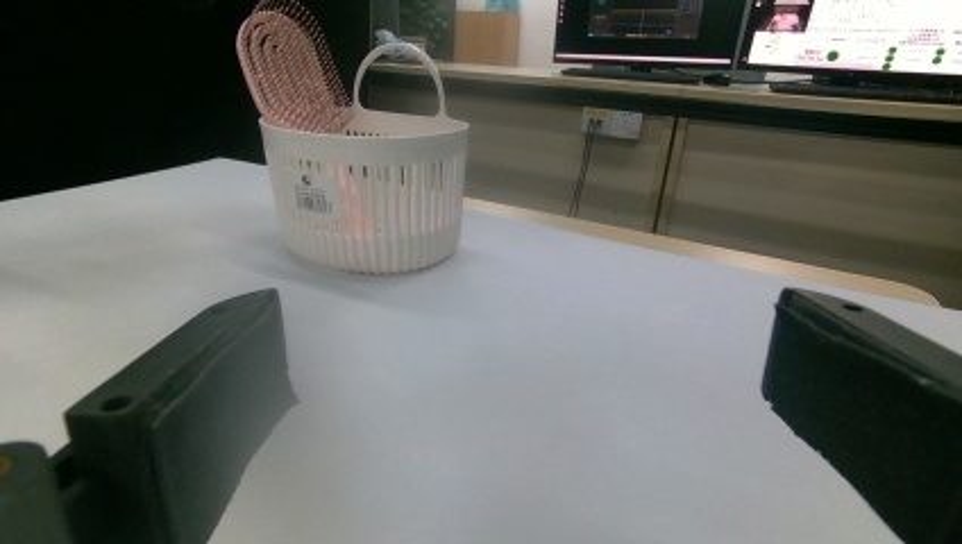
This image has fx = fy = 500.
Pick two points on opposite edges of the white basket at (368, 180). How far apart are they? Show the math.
True size ≈ 14.6 cm
Edge pixels: (270, 180), (467, 145)
Size in pixels = sqrt((467 - 270)^2 + (180 - 145)^2) = 200 px
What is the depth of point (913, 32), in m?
1.326
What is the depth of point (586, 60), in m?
1.784
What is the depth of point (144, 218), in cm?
45.5
